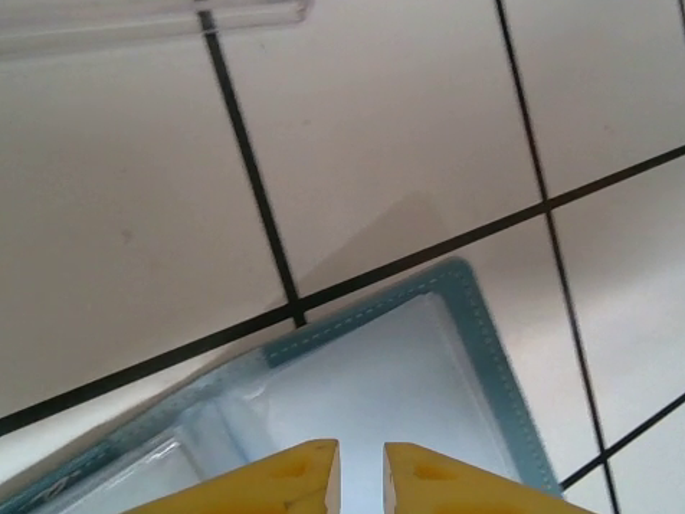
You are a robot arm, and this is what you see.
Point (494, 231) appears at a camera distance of 0.189 m.
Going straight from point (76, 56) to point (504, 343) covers 0.151 m.
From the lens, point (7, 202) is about 0.128 m away.
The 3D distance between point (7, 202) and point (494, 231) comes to 0.140 m.
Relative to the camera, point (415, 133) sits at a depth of 0.175 m.
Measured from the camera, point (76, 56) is 0.134 m away.
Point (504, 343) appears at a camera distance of 0.192 m.
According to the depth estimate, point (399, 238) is 0.173 m from the camera.
